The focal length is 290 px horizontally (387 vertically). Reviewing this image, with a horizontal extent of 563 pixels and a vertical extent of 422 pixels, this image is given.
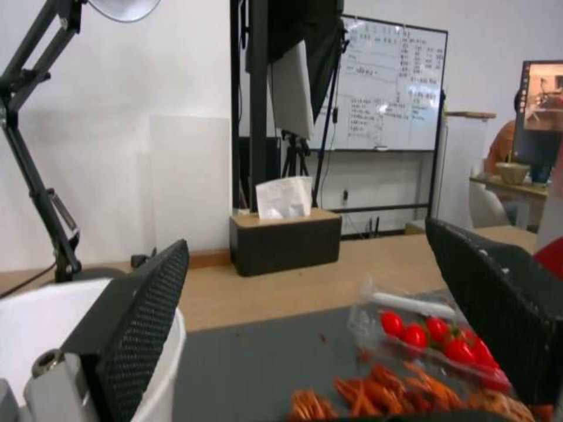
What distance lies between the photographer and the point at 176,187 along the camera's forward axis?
1.805 ft

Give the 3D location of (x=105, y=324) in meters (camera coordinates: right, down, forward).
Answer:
(-0.047, 0.022, 0.076)

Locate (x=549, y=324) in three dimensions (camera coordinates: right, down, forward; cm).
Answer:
(6.3, 2.0, 6.7)

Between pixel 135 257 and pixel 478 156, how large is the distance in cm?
337.4

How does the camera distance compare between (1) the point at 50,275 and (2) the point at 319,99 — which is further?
(2) the point at 319,99

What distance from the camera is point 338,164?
111.64 inches

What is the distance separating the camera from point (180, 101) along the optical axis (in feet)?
1.857

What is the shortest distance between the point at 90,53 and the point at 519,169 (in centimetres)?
183.6

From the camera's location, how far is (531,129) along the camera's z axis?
1333 millimetres

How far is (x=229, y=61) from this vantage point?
58.3cm

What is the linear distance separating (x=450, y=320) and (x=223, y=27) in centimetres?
56.6

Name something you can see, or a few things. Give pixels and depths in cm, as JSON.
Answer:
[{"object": "shells", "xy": [380, 392], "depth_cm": 28.8}, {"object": "tray", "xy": [434, 340], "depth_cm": 37.2}]

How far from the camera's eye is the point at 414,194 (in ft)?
10.622

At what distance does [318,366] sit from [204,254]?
32.5cm

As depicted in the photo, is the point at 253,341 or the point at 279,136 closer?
the point at 253,341

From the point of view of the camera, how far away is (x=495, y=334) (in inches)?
3.25

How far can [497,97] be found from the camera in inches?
120.58

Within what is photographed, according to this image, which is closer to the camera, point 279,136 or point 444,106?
point 279,136
